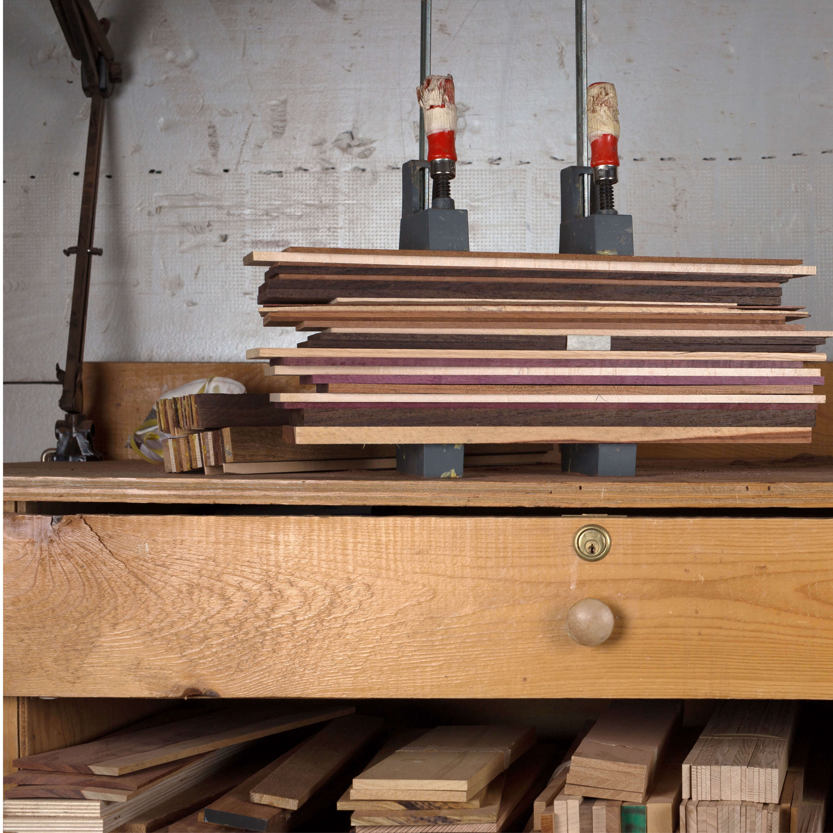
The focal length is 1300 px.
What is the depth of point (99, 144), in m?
1.48
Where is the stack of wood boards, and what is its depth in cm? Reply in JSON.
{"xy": [535, 348], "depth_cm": 107.9}
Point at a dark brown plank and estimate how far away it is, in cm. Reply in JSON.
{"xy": [546, 416], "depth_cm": 107.5}
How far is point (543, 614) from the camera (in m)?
1.03
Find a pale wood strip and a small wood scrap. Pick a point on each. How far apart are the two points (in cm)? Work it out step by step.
Pale wood strip: at (512, 353), depth ≈ 107.0 cm
Small wood scrap: at (623, 750), depth ≈ 108.8 cm
Difference across the image ≈ 34.5 cm
Depth difference = 108.8 - 107.0 = 1.8 cm
Straight-line distance = sqrt(difference across the image^2 + depth difference^2) = sqrt(34.5^2 + 1.8^2) = 34.5 cm
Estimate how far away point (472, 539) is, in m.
1.04
